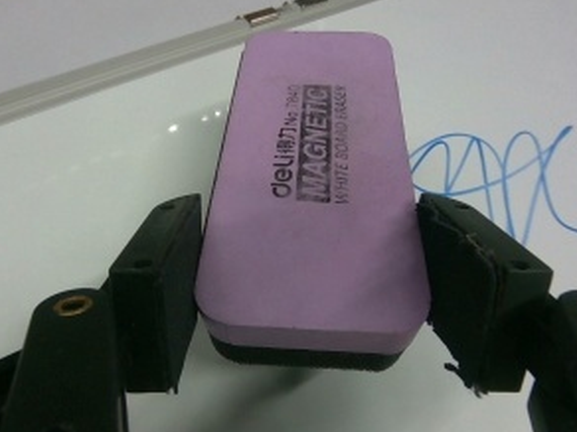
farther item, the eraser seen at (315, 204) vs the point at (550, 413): The eraser seen at (315, 204).
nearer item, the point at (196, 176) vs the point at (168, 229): The point at (168, 229).
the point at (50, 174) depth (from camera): 16.5 cm.
